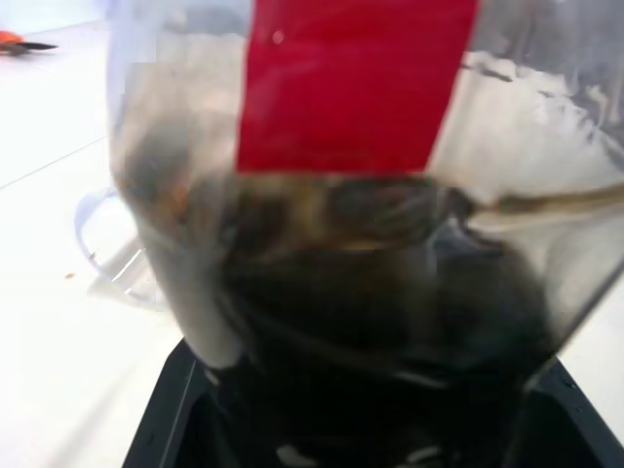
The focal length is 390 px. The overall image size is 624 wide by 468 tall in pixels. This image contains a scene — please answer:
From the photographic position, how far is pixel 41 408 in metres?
0.135

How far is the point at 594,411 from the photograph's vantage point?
0.205 feet

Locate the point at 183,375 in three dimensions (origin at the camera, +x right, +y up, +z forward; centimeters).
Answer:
(-2.2, -2.4, 6.5)

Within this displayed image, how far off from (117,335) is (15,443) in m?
0.047

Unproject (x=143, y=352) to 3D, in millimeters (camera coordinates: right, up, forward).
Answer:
(-68, -48, 156)

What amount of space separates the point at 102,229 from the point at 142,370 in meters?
0.102

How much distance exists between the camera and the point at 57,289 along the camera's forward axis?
181 millimetres

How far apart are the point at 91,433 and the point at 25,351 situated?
5.2cm

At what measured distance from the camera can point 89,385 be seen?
5.62 inches

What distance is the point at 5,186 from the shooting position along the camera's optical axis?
25.1cm

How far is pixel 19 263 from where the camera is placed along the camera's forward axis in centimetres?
19.3

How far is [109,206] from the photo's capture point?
234 mm

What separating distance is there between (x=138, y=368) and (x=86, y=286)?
0.194 ft

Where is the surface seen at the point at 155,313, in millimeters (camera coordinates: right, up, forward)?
(-70, -35, 172)

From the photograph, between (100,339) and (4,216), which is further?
(4,216)

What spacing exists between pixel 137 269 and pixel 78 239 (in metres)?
0.046

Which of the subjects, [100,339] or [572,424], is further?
[100,339]

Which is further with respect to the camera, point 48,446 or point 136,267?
point 136,267

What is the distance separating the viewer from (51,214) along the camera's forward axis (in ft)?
0.742

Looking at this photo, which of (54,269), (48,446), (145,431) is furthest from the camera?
(54,269)

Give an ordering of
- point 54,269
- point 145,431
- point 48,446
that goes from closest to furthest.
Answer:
point 145,431, point 48,446, point 54,269

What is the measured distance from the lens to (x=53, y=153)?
0.291m

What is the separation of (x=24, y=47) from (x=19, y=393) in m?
0.570
